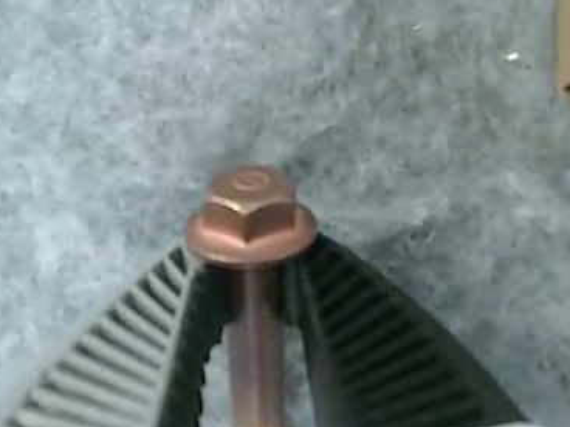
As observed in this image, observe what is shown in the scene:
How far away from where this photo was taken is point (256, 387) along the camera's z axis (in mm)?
123

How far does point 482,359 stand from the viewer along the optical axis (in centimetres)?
13.9

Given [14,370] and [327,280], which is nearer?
[327,280]

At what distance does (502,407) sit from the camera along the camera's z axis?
0.284ft

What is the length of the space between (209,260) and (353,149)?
0.040 meters

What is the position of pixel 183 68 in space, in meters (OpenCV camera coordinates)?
(-0.019, -0.028, 0.132)

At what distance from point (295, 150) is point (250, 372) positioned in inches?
1.64

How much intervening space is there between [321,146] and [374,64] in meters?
0.019

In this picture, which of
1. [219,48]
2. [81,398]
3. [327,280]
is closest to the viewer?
[81,398]

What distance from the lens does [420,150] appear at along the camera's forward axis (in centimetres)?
13.5

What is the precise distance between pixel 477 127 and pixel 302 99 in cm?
3.5

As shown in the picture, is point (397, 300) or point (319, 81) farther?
point (319, 81)

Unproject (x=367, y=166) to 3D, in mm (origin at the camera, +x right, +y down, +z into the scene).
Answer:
(16, -9, 135)

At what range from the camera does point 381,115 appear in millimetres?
135

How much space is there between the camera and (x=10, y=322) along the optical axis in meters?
0.136

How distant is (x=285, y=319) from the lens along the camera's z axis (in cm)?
12.1

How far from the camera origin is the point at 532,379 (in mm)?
140
